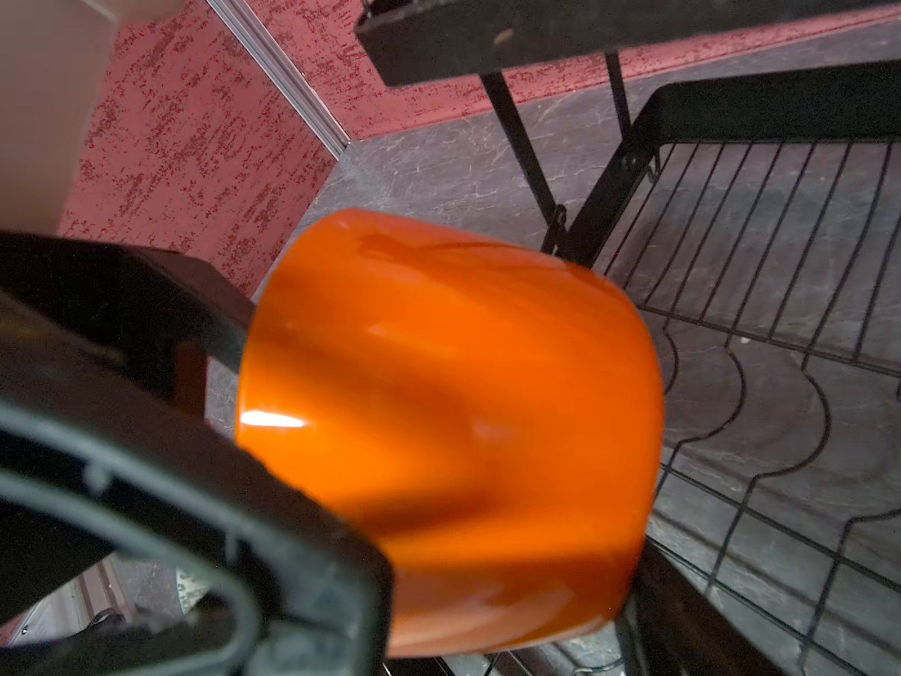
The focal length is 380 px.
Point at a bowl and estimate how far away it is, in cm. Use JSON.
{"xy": [446, 421], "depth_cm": 6.6}
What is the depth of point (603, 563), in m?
0.072
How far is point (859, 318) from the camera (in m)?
0.215
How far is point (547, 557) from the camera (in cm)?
7.1
